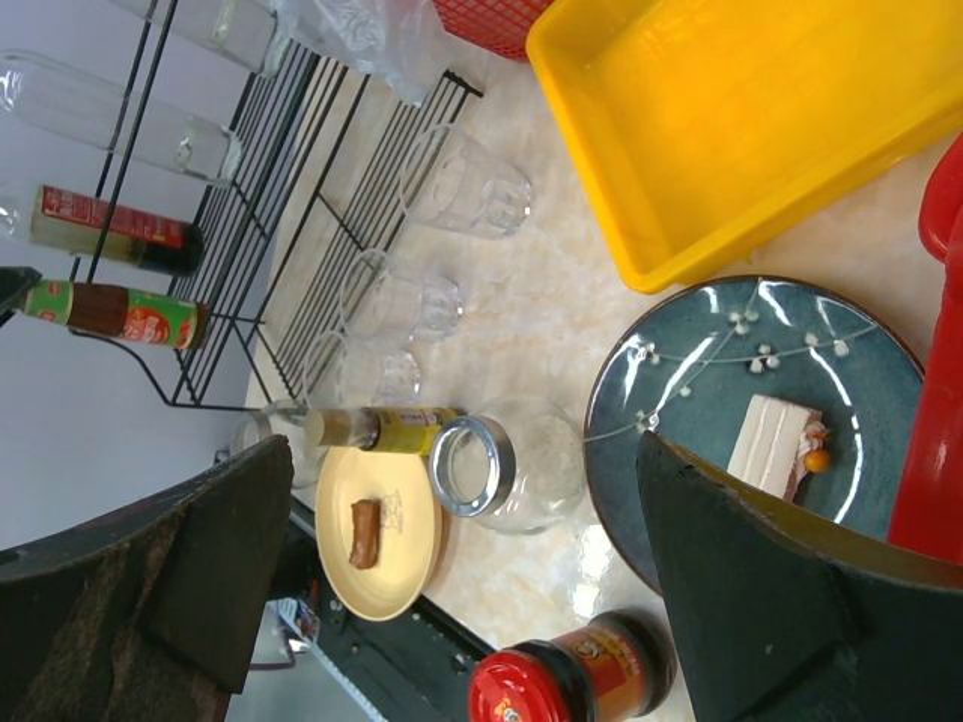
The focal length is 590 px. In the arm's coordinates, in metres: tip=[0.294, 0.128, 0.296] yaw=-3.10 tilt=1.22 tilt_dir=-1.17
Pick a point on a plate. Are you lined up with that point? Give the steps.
Plate: pixel (730, 339)
Where the gripper would land if lowered straight down: (775, 467)
Error right in the image ≈ -0.026 m
Error up in the image ≈ 0.083 m
Image right, in the arm's axes = (cos(yaw), sin(yaw)) = (cos(-3.10), sin(-3.10)) = (-0.999, -0.042)
Image up, in the arm's axes = (-sin(yaw), cos(yaw)) = (0.042, -0.999)
Move = error right × image right + error up × image up = -0.026 × (-0.999, -0.042) + 0.083 × (0.042, -0.999) = (0.029, -0.082) m
New position = tip + move = (0.294, 0.128) + (0.029, -0.082) = (0.323, 0.046) m
Length of the move = √(0.029² + (-0.082)²) = 0.087 m
Lined up (within 0.02 m)? 0.087 ≥ 0.02, so no
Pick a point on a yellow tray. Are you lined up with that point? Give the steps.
Yellow tray: pixel (716, 119)
Where the gripper would land if lowered straight down: (775, 467)
Error right in the image ≈ -0.023 m
Error up in the image ≈ 0.241 m
Image right, in the arm's axes = (cos(yaw), sin(yaw)) = (cos(-3.10), sin(-3.10)) = (-0.999, -0.042)
Image up, in the arm's axes = (-sin(yaw), cos(yaw)) = (0.042, -0.999)
Move = error right × image right + error up × image up = -0.023 × (-0.999, -0.042) + 0.241 × (0.042, -0.999) = (0.033, -0.240) m
New position = tip + move = (0.294, 0.128) + (0.033, -0.240) = (0.327, -0.112) m
Length of the move = √(0.033² + (-0.240)²) = 0.242 m
Lined up (within 0.02 m)? 0.242 ≥ 0.02, so no
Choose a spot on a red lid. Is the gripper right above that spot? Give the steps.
Red lid: pixel (513, 691)
Where the gripper would land if lowered straight down: (775, 467)
Error right in the image ≈ -0.115 m
Error up in the image ≈ -0.117 m
Image right, in the arm's axes = (cos(yaw), sin(yaw)) = (cos(-3.10), sin(-3.10)) = (-0.999, -0.042)
Image up, in the arm's axes = (-sin(yaw), cos(yaw)) = (0.042, -0.999)
Move = error right × image right + error up × image up = -0.115 × (-0.999, -0.042) + (-0.117) × (0.042, -0.999) = (0.110, 0.122) m
New position = tip + move = (0.294, 0.128) + (0.110, 0.122) = (0.404, 0.250) m
Length of the move = √(0.110² + 0.122²) = 0.164 m
Lined up (within 0.02 m)? 0.164 ≥ 0.02, so no
